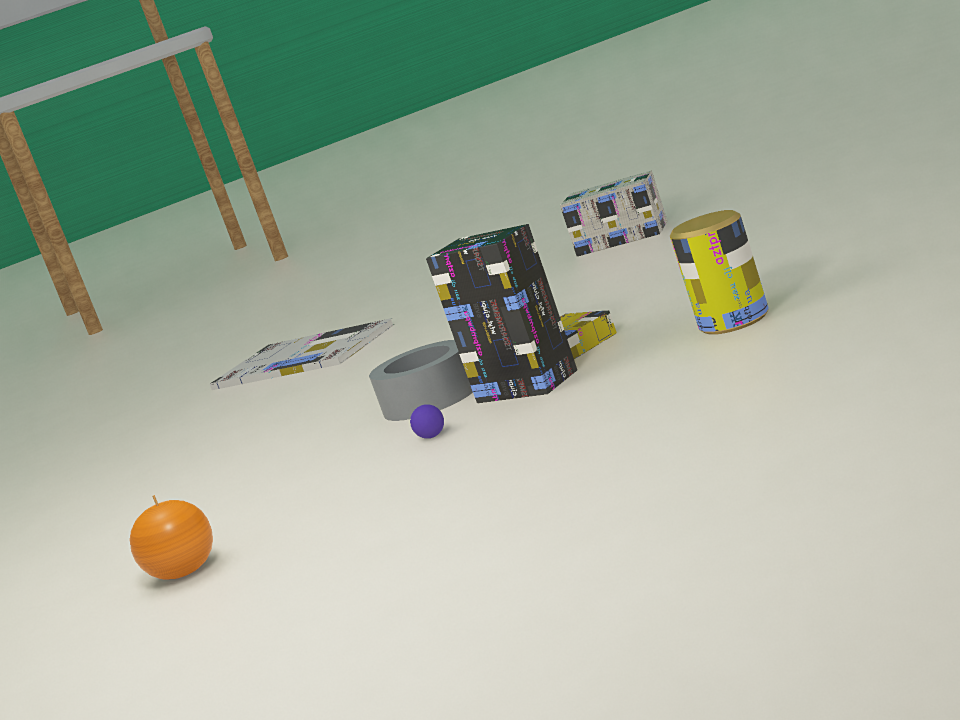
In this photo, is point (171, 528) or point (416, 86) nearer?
point (171, 528)

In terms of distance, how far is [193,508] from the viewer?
1460 mm

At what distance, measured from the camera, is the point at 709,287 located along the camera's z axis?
161.7cm

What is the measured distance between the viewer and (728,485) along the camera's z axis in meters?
1.24

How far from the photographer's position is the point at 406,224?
302.2 centimetres

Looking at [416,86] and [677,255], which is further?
[416,86]

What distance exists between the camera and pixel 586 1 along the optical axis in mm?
5384

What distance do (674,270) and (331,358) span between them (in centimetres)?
45.8

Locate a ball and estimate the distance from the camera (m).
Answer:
(427,421), 1.607 m

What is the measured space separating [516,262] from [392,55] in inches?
144.77

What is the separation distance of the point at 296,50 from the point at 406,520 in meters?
3.86

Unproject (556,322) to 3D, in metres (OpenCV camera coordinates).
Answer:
(0.079, -0.039, 1.663)

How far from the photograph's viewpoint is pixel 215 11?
16.294 feet

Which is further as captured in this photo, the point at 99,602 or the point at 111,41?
the point at 111,41

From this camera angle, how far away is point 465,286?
5.375ft

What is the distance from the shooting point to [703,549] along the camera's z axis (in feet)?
3.73

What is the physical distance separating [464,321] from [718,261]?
0.26 meters

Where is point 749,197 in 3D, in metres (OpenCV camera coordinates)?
(0.370, -0.223, 2.223)
